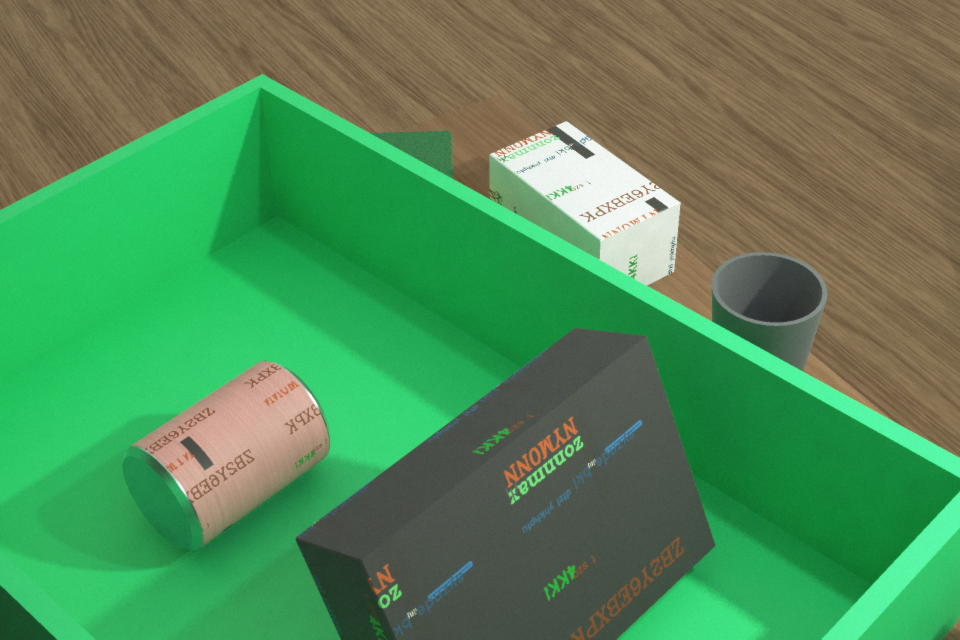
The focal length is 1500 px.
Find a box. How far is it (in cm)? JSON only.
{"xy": [523, 511], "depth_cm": 77.7}
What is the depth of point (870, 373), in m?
2.295
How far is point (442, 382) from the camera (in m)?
1.024
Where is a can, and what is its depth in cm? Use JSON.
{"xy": [226, 454], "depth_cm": 88.5}
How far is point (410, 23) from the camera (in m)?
3.107
